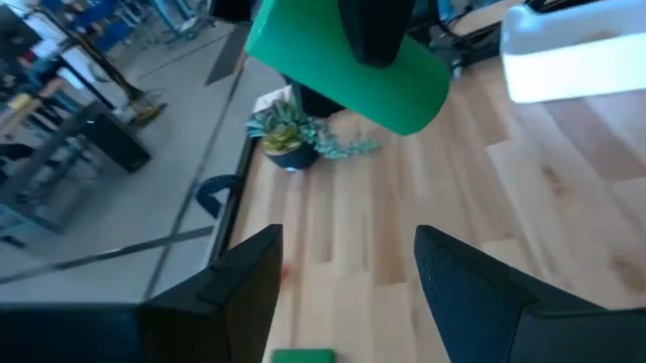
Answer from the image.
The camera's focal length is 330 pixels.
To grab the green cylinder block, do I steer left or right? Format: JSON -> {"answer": "right"}
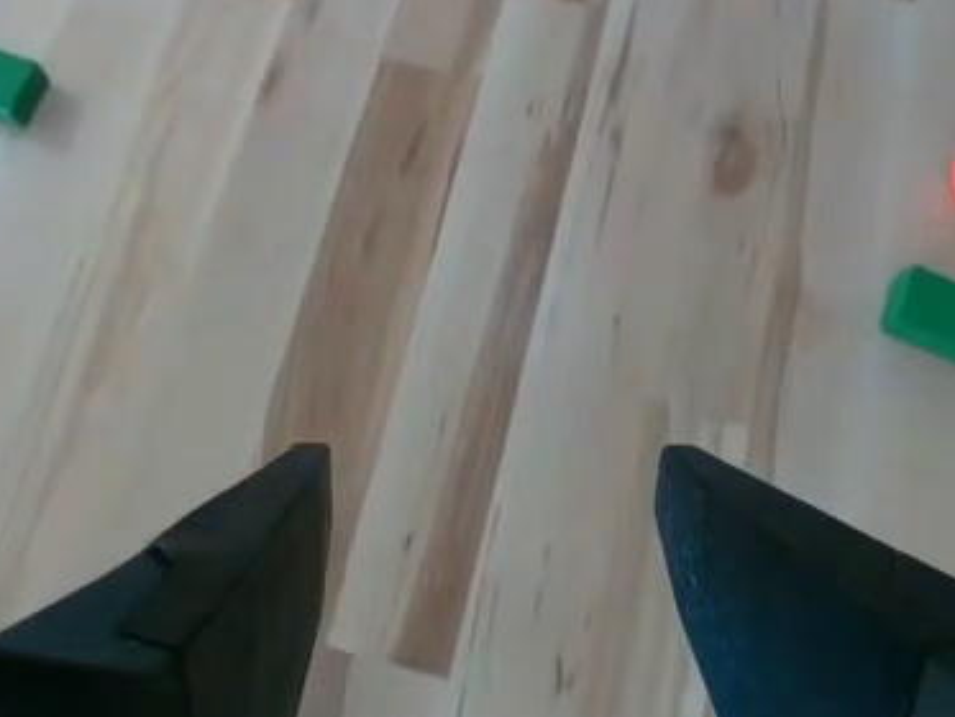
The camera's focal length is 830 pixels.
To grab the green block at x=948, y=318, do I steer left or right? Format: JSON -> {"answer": "right"}
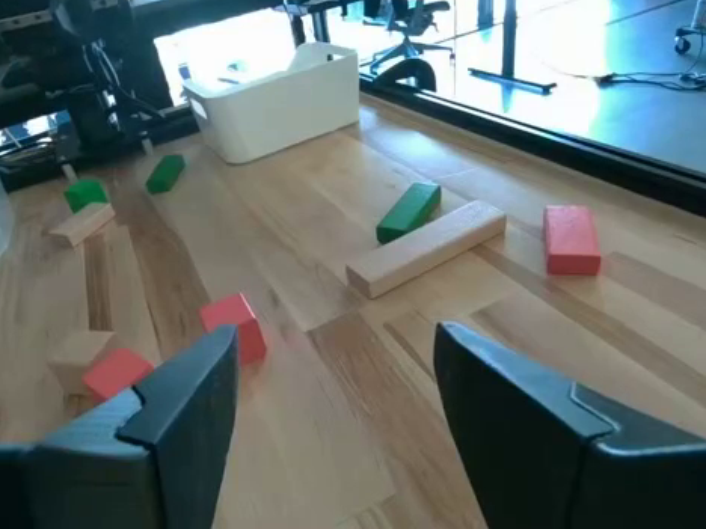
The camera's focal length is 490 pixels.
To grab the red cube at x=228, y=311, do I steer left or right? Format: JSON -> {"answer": "left"}
